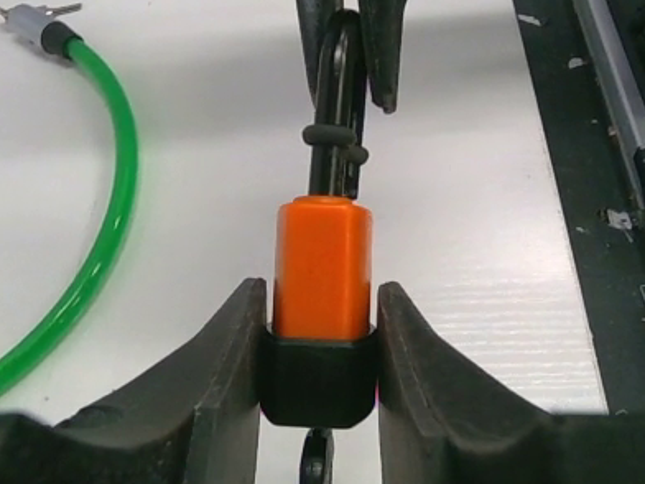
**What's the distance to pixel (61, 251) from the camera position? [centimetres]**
Depth: 32.7cm.

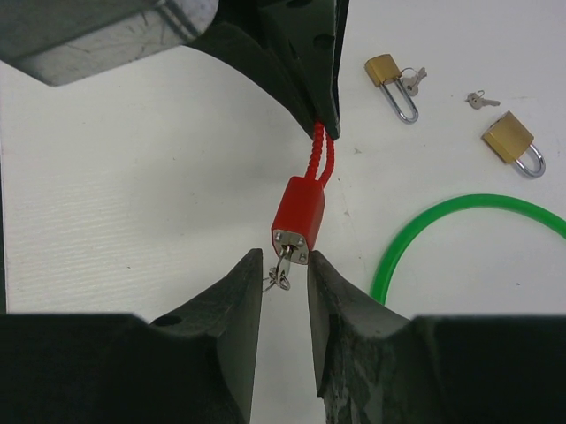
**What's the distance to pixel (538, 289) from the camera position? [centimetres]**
Depth: 31.4cm.

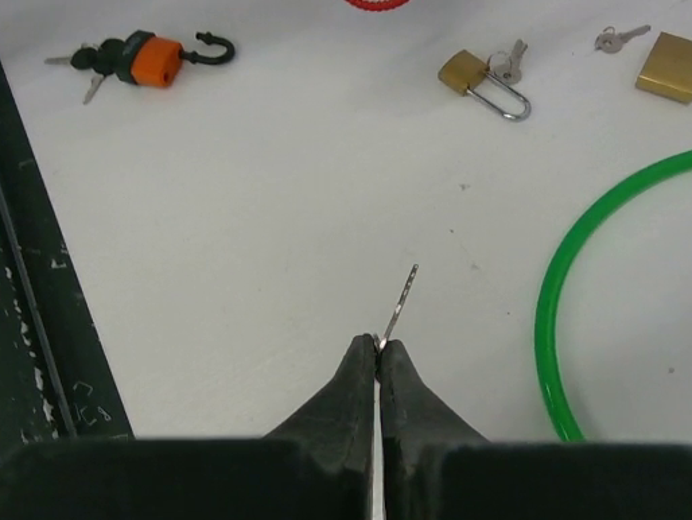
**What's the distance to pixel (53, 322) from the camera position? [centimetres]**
Depth: 38.9cm.

